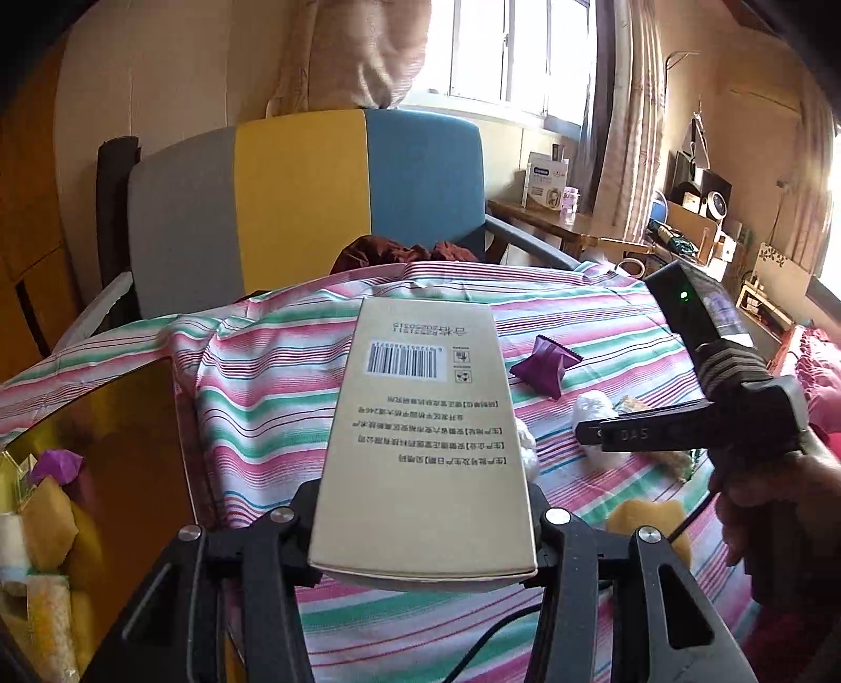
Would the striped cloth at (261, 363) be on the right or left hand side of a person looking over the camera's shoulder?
left
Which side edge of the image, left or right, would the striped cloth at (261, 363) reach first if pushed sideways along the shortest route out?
left
